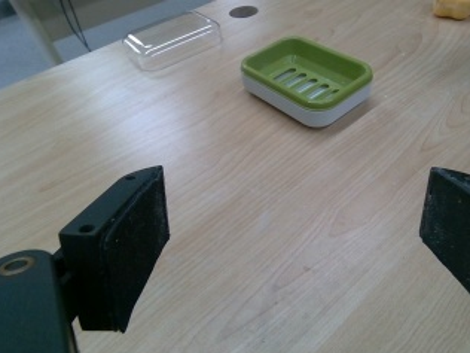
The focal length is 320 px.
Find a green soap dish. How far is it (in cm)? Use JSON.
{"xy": [307, 76], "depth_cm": 37.8}
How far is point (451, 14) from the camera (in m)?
0.45
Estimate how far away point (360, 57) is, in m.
0.41
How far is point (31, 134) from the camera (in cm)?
37.5
